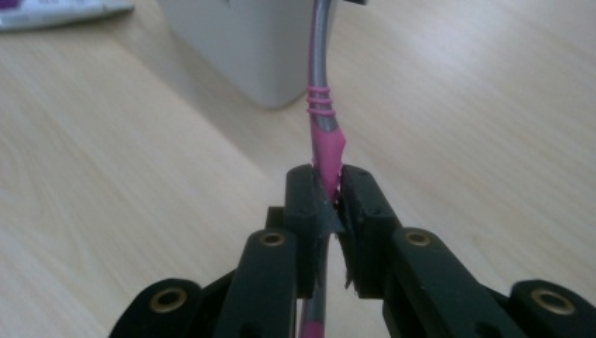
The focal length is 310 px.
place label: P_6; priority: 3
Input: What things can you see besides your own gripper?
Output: A toothbrush handle, a pale container, part of a tube and a tabletop.
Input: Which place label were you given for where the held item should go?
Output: P_6
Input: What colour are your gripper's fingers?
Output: Black.
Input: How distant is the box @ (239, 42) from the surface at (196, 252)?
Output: 5 in
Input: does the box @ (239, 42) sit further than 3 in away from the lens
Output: yes
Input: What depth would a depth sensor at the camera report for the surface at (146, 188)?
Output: 8 in
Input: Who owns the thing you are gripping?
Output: I can't tell that from the photo.
